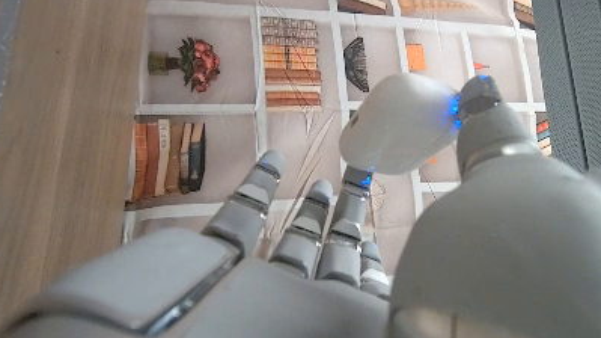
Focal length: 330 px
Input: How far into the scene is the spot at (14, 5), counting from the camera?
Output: About 0.377 metres.
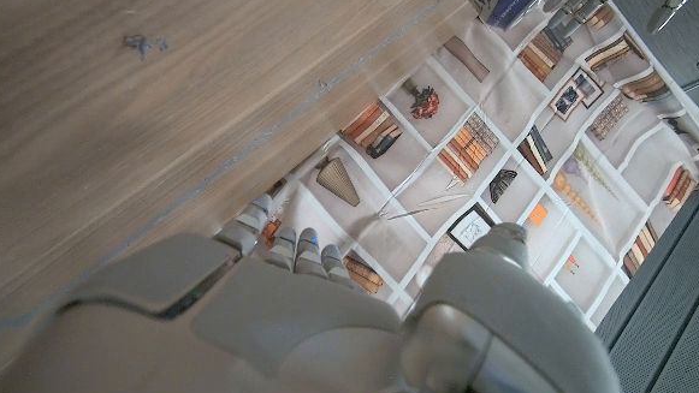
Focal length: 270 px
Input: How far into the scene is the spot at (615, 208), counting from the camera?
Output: About 0.808 metres.
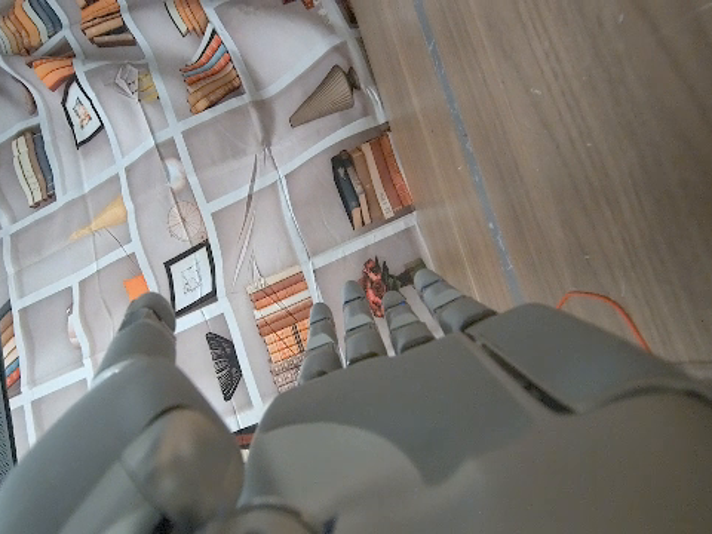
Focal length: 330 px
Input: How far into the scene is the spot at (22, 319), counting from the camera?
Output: About 0.578 metres.
